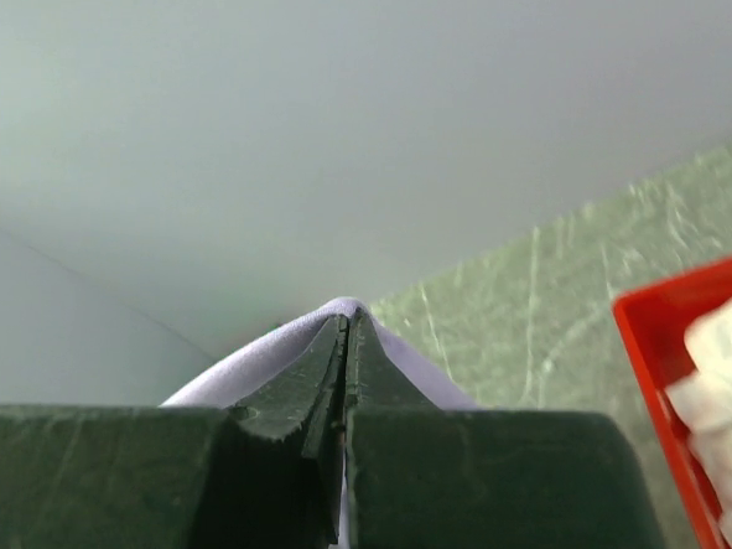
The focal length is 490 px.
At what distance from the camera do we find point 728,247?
2.050ft

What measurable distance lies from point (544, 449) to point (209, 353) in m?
1.240

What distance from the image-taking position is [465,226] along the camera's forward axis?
862mm

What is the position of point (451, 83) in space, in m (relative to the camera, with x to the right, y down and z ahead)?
(0.119, -0.267, 0.673)

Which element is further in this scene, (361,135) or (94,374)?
(94,374)

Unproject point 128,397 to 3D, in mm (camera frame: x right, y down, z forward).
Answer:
(-490, 252, 1003)

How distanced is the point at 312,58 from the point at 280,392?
0.653 meters

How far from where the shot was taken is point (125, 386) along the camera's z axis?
1008 mm

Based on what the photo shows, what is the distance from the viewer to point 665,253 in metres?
0.674

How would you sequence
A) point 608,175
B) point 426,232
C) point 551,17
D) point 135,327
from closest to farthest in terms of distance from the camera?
point 551,17
point 608,175
point 426,232
point 135,327

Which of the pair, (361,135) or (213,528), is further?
(361,135)

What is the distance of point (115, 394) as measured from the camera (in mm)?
984

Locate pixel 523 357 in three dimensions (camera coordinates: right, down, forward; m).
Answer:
(0.232, 0.122, 0.718)

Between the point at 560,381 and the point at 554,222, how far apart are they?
0.295 meters

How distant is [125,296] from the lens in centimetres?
104.7

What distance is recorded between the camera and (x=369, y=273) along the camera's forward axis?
3.151ft

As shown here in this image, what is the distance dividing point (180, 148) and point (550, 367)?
65.1 cm

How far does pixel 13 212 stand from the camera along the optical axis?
884mm

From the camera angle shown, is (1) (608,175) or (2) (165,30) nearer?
(2) (165,30)

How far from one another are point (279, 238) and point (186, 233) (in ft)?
0.571

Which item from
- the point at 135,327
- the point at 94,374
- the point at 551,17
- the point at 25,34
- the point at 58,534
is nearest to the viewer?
the point at 58,534

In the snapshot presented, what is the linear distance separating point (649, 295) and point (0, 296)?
3.438 feet

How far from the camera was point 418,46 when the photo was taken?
25.14 inches
